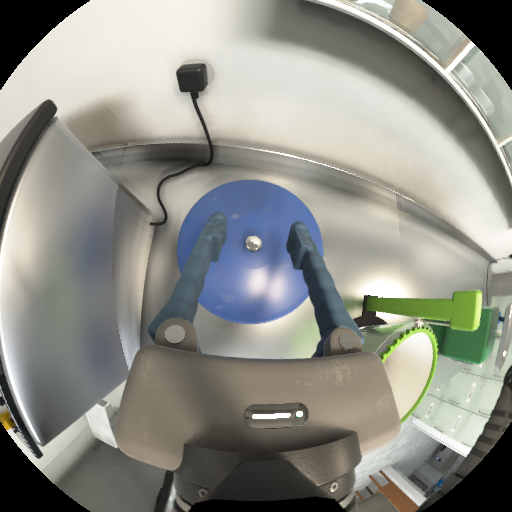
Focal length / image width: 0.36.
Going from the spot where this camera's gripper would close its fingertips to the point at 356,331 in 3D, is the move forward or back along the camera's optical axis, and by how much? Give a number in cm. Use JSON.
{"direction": "back", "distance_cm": 9.5}

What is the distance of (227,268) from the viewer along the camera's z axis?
22.6 centimetres

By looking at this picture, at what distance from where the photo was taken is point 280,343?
30.3 centimetres

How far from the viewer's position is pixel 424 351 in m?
0.21

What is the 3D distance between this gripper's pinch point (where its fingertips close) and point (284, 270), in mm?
79

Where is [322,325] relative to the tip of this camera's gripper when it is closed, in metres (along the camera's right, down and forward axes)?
(0.037, 0.064, -0.077)

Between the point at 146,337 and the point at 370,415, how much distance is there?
14.09 inches

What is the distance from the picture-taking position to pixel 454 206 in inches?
10.78

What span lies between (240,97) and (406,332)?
16.37 inches

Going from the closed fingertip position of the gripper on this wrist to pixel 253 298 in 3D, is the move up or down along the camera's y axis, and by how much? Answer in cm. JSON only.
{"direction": "down", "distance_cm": 7.6}

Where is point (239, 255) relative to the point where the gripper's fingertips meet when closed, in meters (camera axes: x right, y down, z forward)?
(-0.022, 0.022, 0.054)

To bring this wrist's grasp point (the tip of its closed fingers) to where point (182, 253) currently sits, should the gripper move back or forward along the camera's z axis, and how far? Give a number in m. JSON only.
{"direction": "forward", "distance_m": 0.049}

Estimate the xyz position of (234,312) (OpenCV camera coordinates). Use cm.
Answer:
(-2.7, 7.0, 22.0)

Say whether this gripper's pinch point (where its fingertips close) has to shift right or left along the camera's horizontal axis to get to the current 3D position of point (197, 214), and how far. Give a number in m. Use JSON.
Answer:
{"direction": "left", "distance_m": 0.080}

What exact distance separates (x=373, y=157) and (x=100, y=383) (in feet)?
1.85

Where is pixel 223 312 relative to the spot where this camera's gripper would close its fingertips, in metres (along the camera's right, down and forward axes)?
(-0.042, 0.093, 0.043)

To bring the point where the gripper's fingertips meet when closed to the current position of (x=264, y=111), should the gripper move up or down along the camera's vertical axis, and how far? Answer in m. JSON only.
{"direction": "up", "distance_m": 0.192}

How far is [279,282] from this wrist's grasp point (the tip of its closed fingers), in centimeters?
8.3

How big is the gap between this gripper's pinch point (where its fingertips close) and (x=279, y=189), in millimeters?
109

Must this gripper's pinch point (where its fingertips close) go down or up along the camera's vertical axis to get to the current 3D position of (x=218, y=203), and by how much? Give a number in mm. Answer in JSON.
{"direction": "up", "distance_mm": 48}
